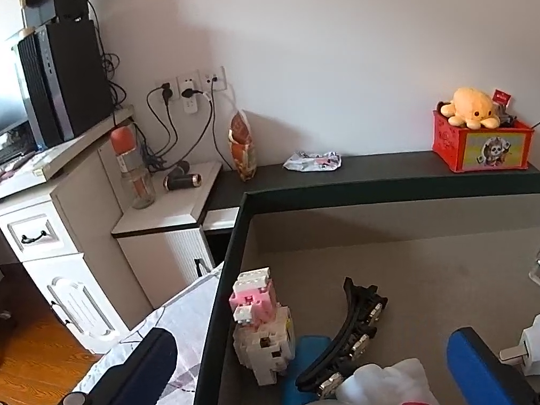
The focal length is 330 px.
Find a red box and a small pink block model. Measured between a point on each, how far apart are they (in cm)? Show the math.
Red box: at (466, 150), depth ≈ 95.5 cm
Small pink block model: at (253, 299), depth ≈ 14.8 cm
Gap across the image ≈ 61.7 cm
Depth gap = 95.5 − 14.8 = 80.7 cm
Distance = √(gap across the image² + depth gap²) = √(61.7² + 80.7²) = 101.6 cm
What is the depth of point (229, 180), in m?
1.098
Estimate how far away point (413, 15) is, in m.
0.886
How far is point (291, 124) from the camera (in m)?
1.104
